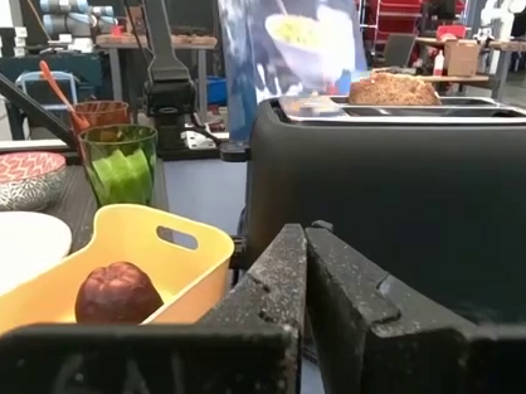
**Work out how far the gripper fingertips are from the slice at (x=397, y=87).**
0.272 m.

